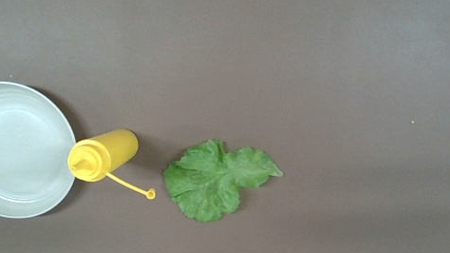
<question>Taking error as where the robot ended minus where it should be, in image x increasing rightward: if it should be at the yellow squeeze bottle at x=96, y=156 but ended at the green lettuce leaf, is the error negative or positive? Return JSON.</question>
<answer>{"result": "positive"}</answer>
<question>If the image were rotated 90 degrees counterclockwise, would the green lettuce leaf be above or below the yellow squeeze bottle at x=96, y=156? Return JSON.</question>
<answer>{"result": "above"}</answer>
